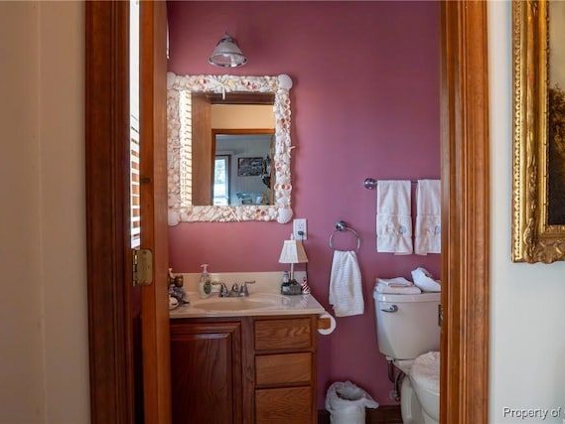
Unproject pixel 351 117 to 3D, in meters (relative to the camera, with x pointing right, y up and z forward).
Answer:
(0.41, 0.57, 2.38)

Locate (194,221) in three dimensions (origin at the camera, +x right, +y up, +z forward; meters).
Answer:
(-0.51, -0.06, 2.32)

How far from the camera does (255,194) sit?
236cm

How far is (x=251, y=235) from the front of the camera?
2.35 metres

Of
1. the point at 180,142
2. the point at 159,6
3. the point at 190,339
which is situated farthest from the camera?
the point at 180,142

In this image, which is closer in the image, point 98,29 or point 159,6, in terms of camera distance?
point 98,29

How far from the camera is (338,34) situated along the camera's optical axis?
7.74 feet

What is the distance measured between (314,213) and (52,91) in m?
1.67

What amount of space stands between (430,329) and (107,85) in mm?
2007

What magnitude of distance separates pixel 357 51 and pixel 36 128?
196 cm

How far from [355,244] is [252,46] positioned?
4.35ft

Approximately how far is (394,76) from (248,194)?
1.14m

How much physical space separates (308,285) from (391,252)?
0.54m

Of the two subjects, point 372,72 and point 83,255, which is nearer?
point 83,255

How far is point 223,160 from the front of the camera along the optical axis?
2.34 meters

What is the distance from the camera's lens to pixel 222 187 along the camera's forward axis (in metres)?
2.34

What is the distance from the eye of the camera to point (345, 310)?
228 centimetres

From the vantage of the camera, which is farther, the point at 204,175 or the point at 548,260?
the point at 204,175

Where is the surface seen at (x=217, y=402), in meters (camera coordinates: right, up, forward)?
(-0.30, -0.88, 1.83)

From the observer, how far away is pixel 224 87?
2.30 meters

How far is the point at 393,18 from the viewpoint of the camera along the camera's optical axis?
2393mm

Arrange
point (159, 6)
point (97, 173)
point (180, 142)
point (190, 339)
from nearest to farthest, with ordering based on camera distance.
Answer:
point (97, 173) → point (159, 6) → point (190, 339) → point (180, 142)

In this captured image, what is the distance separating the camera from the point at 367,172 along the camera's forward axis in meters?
2.40
